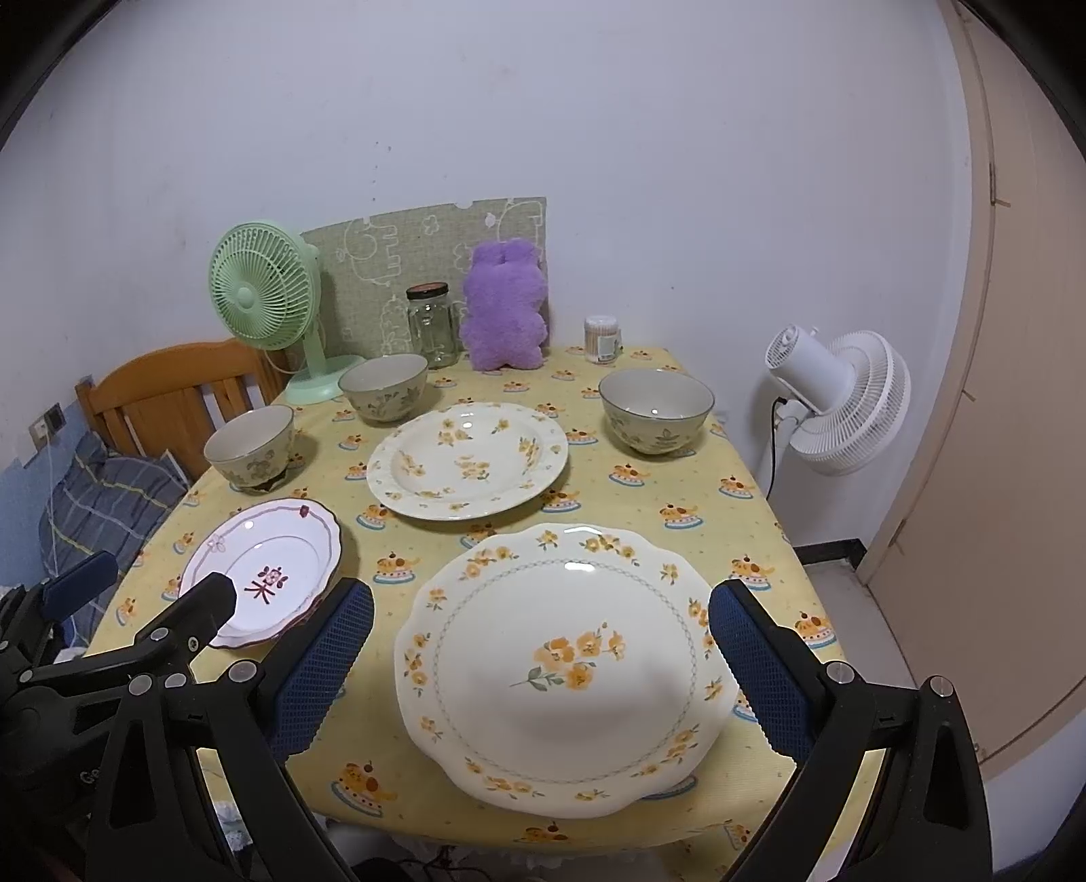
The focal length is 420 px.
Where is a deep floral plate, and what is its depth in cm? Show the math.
Pixel: (467, 458)
Edge pixels: (371, 490), (564, 433)
Size in pixels = √((564 − 371)² + (490 − 433)²) = 201 px
Physical size ≈ 20.2 cm
Depth = focal length × physical size / size in pixels = 420 × 20.2 / 201 = 42.2 cm
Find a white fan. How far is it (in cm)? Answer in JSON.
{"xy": [836, 400], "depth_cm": 58.3}
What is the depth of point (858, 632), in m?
0.914
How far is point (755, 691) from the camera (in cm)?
7.6
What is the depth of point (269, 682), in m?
0.062
